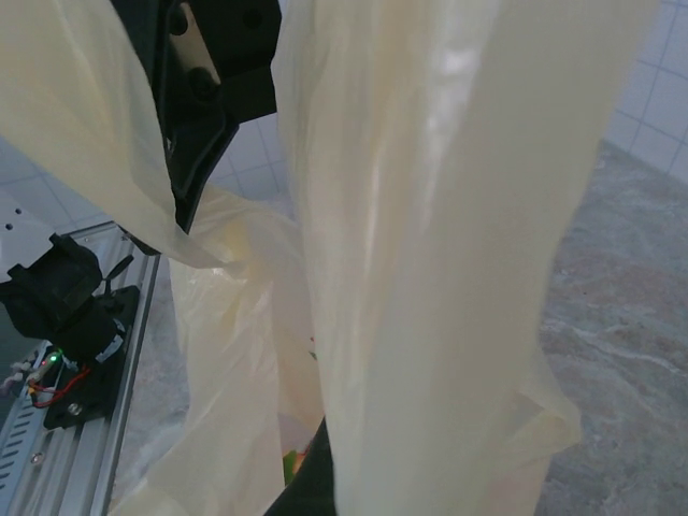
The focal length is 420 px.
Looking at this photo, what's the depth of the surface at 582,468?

31.7 centimeters

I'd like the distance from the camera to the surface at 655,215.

51.3 centimeters

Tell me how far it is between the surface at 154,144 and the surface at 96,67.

1.9 centimeters

